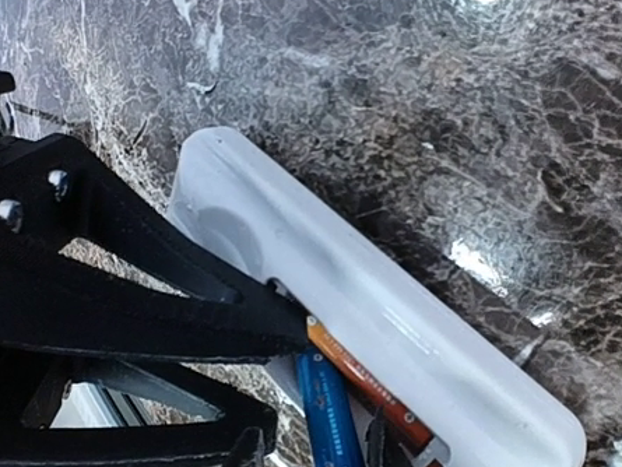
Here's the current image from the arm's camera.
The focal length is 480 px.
> Tell me the distance from the viewpoint to the blue battery at (334,439).
A. 4.6 cm B. 9.2 cm
B
> How far away from the viewer does the white remote control at (439,357) sit?
A. 18.0 cm B. 8.6 cm
B
> Work out how far the orange battery at (369,388) is from the camera's viewpoint.
A. 9.7 cm B. 4.8 cm
A
